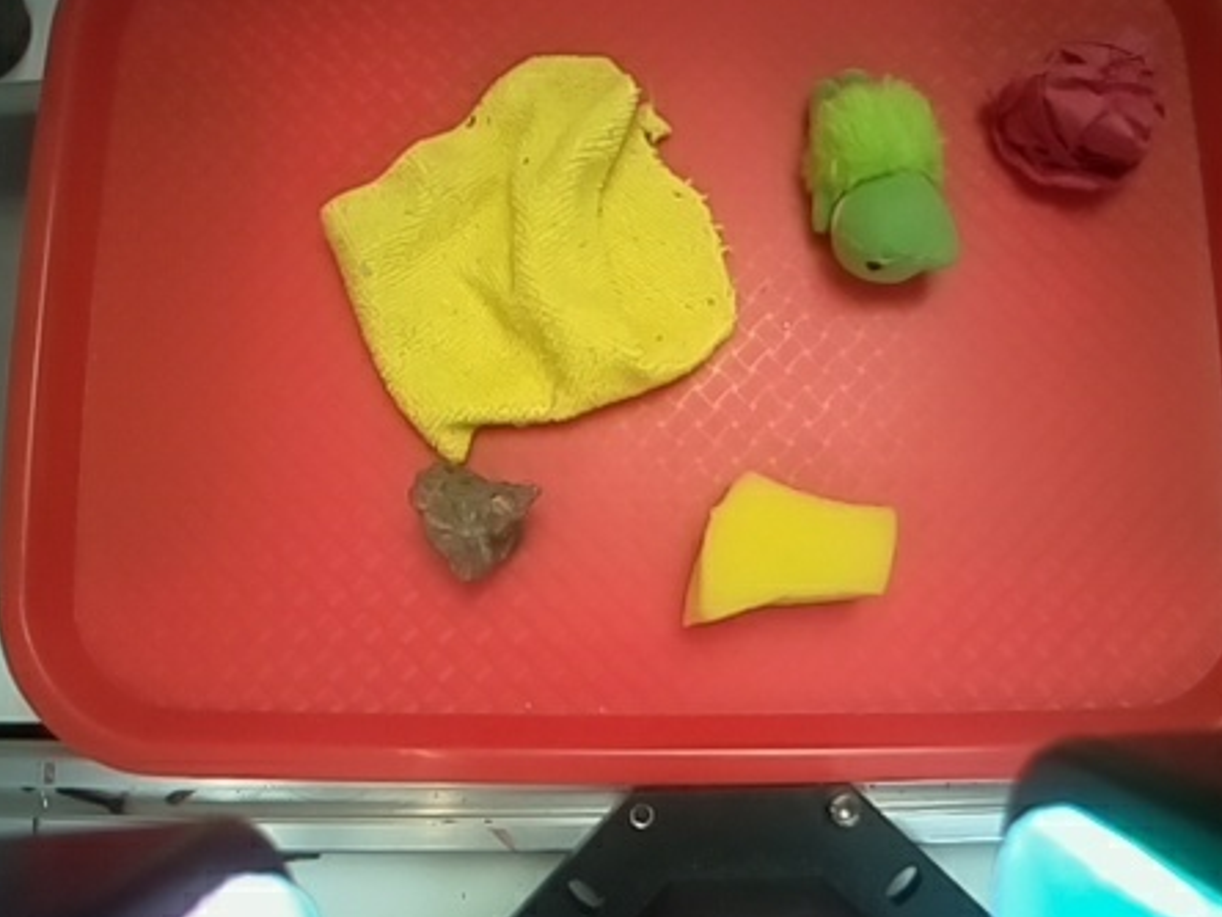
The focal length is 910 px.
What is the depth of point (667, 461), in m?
0.292
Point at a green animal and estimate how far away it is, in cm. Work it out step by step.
Position in the image: (873, 152)
Edge pixels: (808, 187), (941, 167)
Span in pixels = √((941 − 808)² + (187 − 167)²) = 134 px
True span ≈ 4.1 cm
Distance = focal length × true span / span in pixels = 910 × 4.1 / 134 = 27.8 cm
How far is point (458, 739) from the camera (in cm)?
27.6
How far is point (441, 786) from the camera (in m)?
0.283
